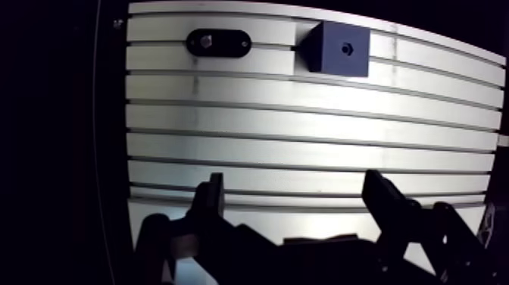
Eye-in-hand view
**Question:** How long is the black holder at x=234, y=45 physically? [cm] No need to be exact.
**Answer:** 10 centimeters.

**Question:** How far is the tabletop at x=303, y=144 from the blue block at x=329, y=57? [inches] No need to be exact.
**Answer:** 6 inches.

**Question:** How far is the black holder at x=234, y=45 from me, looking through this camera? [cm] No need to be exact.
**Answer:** 44 centimeters.

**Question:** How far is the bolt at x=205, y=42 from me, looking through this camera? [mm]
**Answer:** 433 millimeters.

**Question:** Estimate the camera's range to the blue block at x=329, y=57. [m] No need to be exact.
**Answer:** 0.39 meters.

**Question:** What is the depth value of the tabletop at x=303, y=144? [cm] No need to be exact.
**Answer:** 49 centimeters.

